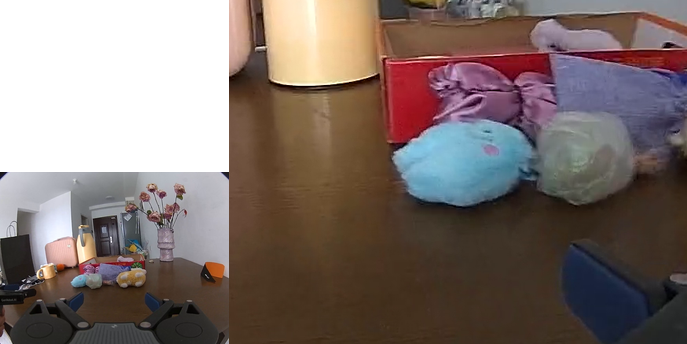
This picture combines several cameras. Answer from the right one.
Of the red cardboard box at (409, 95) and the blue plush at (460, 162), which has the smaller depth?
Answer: It's the blue plush.
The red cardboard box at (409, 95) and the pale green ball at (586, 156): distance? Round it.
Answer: 17cm or so.
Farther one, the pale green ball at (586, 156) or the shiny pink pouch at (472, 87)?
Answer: That's the shiny pink pouch.
